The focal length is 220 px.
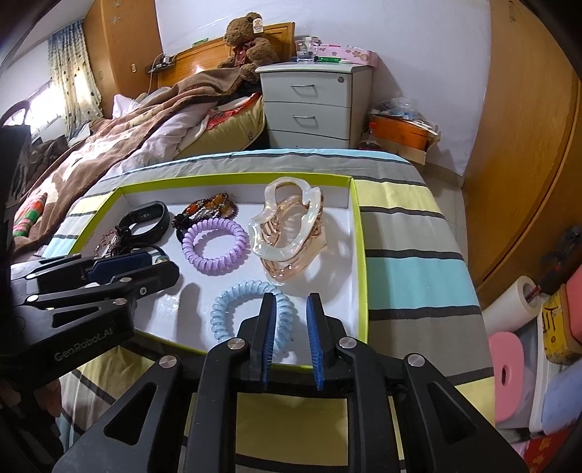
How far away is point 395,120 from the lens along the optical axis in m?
0.834

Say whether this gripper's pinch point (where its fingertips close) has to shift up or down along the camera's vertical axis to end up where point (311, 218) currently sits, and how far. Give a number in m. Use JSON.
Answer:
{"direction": "up", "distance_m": 0.053}

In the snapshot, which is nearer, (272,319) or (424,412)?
(424,412)

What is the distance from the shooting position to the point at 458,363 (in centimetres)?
10.0

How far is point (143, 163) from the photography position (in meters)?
0.511

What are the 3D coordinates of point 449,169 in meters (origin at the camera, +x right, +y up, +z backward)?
(0.931, 0.437, -1.004)

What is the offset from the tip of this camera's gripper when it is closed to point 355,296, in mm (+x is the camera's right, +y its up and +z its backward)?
(39, 5, 0)

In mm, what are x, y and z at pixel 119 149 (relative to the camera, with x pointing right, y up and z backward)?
(-660, 371, -627)

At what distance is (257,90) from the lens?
2.813 ft

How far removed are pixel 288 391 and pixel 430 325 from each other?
0.101 m

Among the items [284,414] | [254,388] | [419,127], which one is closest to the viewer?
[254,388]

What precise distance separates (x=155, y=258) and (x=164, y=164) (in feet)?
0.691

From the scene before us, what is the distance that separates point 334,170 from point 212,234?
15.2 centimetres

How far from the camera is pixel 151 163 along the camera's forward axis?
1.757 feet

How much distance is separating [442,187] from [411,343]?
1242mm

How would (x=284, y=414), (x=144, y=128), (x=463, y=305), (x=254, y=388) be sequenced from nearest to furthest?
(x=254, y=388) < (x=284, y=414) < (x=463, y=305) < (x=144, y=128)

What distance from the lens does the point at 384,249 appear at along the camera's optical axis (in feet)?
0.549

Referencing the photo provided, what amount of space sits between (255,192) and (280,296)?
10.6cm

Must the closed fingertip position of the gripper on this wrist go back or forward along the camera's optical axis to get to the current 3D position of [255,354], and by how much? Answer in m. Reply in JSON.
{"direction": "back", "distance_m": 0.057}

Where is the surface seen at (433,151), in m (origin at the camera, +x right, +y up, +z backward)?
(0.814, 0.523, -0.994)

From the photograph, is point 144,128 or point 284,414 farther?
point 144,128

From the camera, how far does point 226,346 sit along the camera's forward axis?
0.246 feet

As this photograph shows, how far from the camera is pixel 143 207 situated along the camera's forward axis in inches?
7.91

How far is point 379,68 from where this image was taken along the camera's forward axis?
32.19 inches

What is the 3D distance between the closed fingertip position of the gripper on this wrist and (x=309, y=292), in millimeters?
24

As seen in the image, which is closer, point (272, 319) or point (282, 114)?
point (272, 319)

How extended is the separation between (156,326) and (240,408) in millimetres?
84
